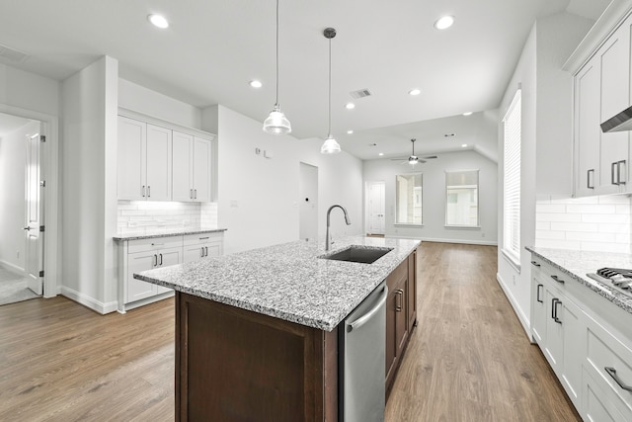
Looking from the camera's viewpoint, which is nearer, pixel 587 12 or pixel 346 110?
pixel 587 12

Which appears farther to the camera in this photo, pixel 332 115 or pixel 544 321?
pixel 332 115

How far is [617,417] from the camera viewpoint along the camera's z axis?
3.69 ft

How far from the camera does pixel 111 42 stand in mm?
2830

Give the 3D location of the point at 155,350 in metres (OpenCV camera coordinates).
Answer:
(-1.37, 1.19, 2.34)

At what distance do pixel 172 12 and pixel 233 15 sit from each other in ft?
1.73

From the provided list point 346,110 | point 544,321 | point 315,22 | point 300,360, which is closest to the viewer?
point 300,360

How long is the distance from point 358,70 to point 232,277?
3002 mm

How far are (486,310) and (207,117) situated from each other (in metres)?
4.94

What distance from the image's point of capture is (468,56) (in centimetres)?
302

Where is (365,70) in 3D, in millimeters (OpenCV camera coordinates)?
(611, -1719, 3352)

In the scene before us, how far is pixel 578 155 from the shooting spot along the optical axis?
223 centimetres

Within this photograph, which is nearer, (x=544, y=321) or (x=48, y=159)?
(x=544, y=321)

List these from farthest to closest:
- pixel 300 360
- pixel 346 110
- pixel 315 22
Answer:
pixel 346 110 → pixel 315 22 → pixel 300 360

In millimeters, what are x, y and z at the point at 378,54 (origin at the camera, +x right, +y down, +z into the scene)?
(693, -1723, 3020)

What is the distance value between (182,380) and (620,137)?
2863mm

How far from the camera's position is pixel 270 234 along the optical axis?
5641 millimetres

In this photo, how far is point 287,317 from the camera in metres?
0.92

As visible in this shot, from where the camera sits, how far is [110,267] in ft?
10.3

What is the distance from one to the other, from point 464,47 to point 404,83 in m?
0.87

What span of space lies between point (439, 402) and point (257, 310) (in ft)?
4.92

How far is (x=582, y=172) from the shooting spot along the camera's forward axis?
216cm

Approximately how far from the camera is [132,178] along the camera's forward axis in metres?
3.46
